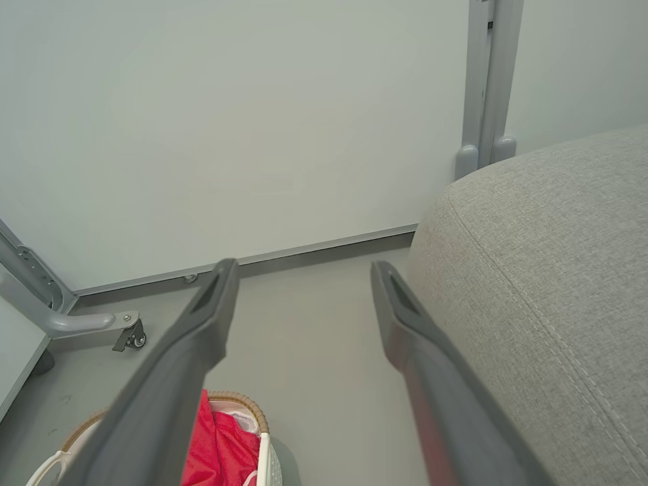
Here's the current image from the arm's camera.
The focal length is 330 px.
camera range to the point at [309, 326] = 671 millimetres.
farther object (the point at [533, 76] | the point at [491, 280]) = The point at [533, 76].
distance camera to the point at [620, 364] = 197 millimetres.
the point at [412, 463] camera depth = 463 millimetres.
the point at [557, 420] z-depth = 208 millimetres.
